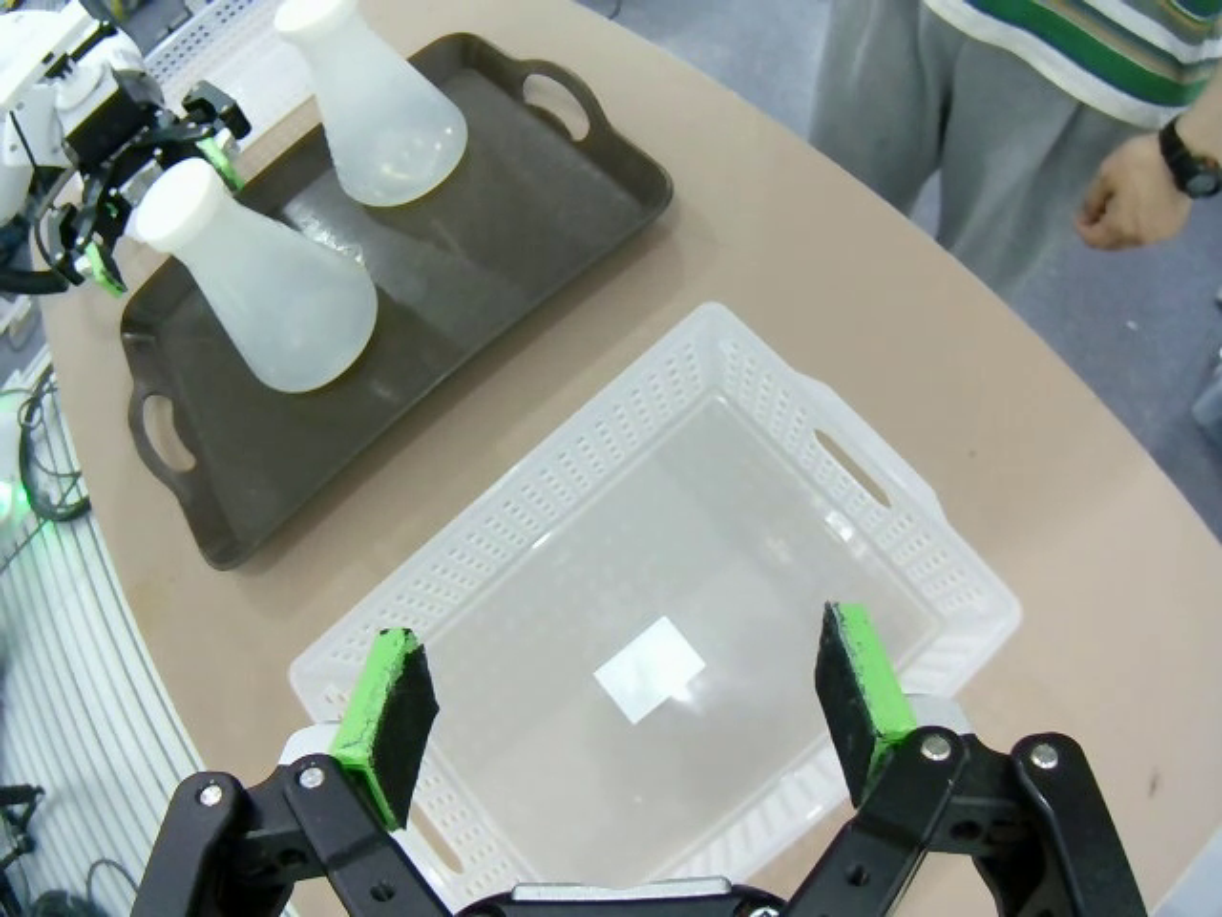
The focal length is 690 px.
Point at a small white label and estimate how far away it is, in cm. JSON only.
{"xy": [655, 667], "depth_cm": 36.3}
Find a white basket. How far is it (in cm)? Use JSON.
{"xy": [711, 383], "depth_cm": 38.9}
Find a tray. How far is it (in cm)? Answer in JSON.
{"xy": [541, 201], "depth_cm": 45.6}
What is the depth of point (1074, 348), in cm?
127.0
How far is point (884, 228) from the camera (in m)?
0.414
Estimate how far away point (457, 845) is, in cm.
32.7
